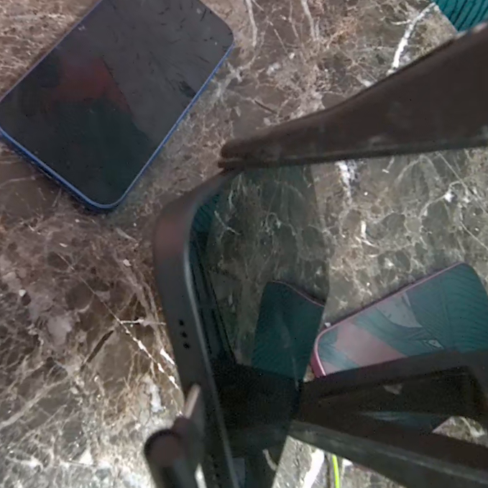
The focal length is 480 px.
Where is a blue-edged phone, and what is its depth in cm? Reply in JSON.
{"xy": [93, 111], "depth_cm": 24.0}
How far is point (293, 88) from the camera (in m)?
0.319
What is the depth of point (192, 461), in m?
0.080
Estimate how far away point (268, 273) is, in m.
0.127
